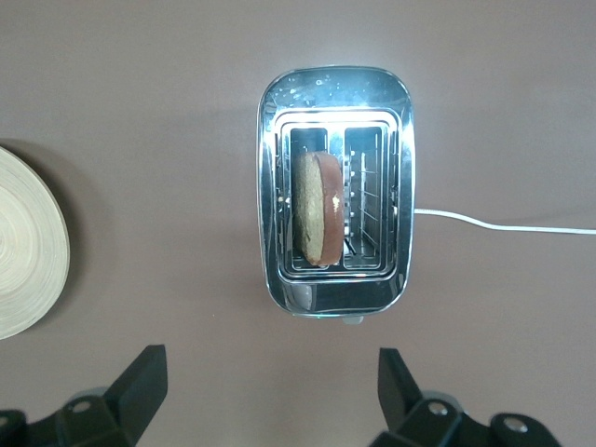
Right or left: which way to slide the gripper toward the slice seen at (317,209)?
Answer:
The slice seen at (317,209)? right.
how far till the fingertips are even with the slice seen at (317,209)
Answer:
Approximately 163 mm.
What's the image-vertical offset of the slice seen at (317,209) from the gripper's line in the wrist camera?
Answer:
Go 55 mm up.
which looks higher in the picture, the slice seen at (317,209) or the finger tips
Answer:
The slice seen at (317,209) is higher in the picture.
